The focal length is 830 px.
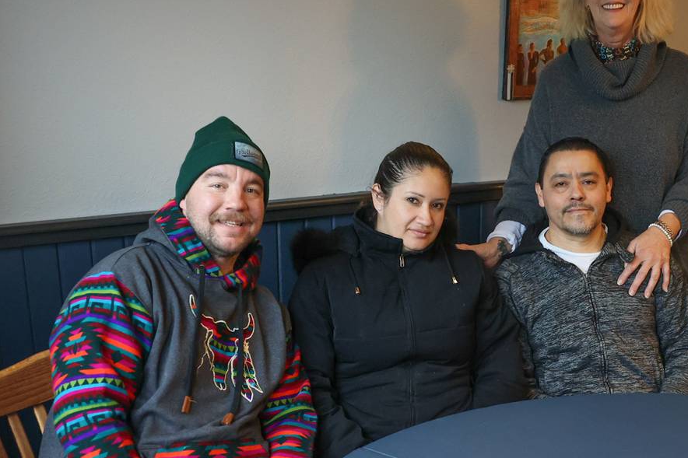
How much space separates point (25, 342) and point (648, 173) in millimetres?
1769

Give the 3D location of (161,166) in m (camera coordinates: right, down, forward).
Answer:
(-0.51, -0.18, 2.40)

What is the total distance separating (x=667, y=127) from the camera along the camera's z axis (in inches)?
90.4

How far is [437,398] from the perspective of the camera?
2.00 m

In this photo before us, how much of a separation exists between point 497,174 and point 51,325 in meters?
1.58

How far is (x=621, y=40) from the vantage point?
2.30 meters

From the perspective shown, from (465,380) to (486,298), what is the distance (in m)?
0.22

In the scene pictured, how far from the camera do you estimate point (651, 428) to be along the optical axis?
4.92 feet

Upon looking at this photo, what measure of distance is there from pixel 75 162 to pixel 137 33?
39cm

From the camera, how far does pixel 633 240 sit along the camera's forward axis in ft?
7.16

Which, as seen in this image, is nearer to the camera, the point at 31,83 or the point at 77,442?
the point at 77,442

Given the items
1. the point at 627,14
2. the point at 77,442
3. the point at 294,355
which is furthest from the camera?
the point at 627,14

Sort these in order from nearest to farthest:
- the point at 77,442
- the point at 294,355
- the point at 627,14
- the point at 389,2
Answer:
the point at 77,442 → the point at 294,355 → the point at 627,14 → the point at 389,2

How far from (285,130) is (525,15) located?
3.24 feet

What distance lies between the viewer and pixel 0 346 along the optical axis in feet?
7.34

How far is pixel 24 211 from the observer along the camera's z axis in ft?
7.36

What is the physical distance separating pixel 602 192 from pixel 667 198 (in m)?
0.27

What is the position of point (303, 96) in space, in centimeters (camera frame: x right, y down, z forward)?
(-12, -40, 257)

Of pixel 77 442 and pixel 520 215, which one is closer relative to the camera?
pixel 77 442

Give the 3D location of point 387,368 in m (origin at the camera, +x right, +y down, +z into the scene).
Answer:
(0.11, 0.34, 2.00)

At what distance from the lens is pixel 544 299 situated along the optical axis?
215 centimetres

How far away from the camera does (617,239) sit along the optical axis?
220 cm

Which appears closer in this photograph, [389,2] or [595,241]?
[595,241]
